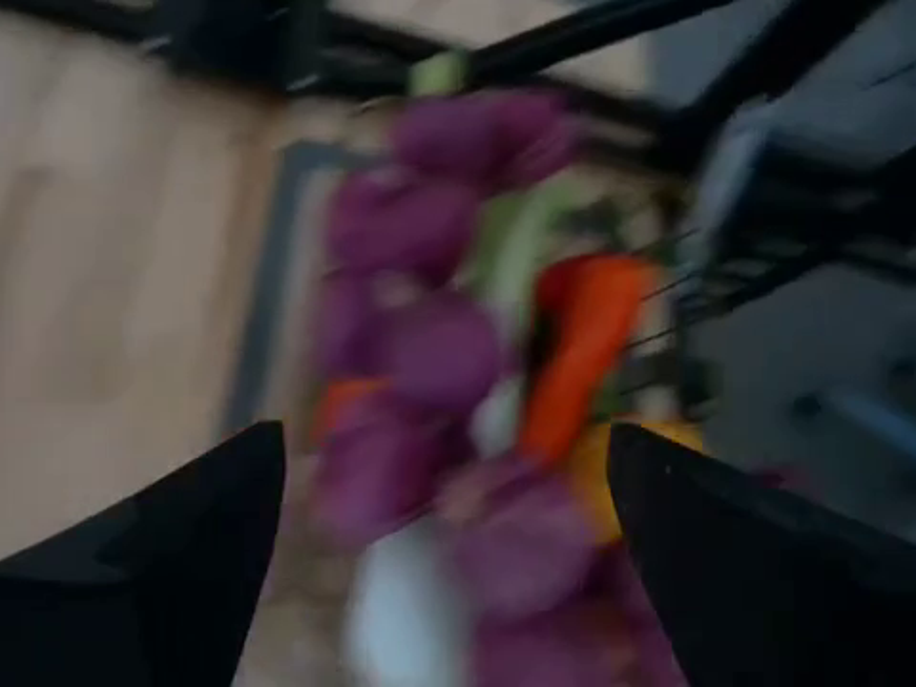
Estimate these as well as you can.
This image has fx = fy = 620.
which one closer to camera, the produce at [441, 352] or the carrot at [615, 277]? The produce is nearer the lens.
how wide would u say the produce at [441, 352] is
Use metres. That'd be about 0.041 metres.
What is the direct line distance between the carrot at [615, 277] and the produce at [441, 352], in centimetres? About 17.0 centimetres.
